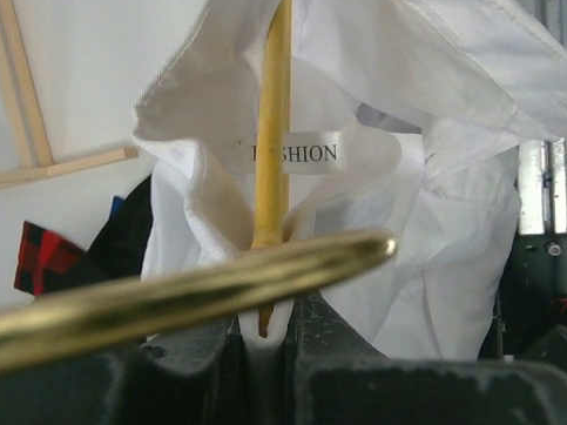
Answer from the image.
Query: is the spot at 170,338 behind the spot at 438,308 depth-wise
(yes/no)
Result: No.
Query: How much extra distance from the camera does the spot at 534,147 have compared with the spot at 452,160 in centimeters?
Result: 17.9
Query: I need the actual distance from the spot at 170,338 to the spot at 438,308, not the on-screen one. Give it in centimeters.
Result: 39.1
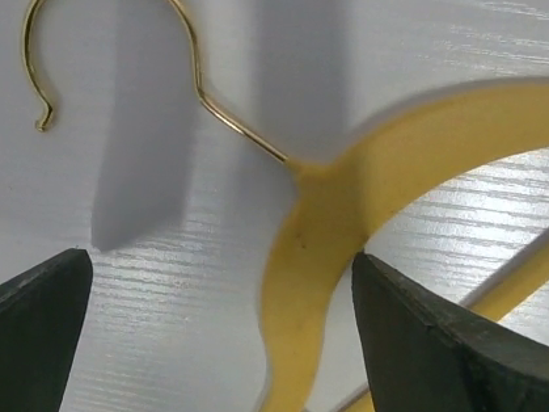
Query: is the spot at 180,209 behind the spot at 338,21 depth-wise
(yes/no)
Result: Yes.
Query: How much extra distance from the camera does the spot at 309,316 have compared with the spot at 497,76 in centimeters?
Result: 3.3
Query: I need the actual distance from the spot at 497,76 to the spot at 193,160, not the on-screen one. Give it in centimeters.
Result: 8.1
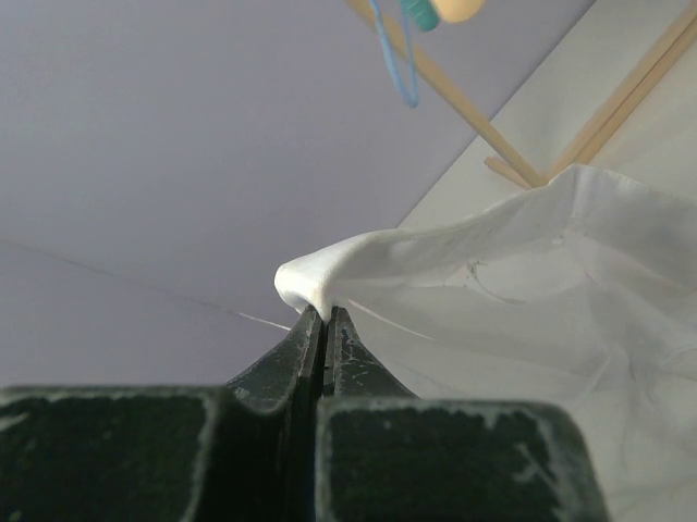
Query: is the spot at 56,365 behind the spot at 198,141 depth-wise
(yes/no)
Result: No.
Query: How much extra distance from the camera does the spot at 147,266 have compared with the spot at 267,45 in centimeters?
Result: 13.7
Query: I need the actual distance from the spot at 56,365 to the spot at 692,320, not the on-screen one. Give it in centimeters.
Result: 62.3
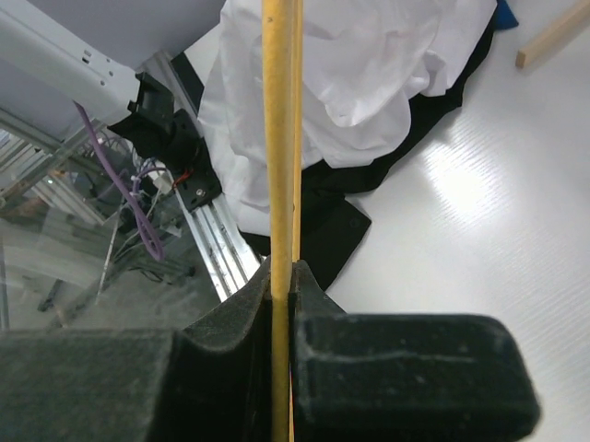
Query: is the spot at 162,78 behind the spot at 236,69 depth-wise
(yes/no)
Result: Yes.
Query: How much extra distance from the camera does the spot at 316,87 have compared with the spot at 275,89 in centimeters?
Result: 31.4
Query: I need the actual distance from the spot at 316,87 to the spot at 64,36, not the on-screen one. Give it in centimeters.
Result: 27.5
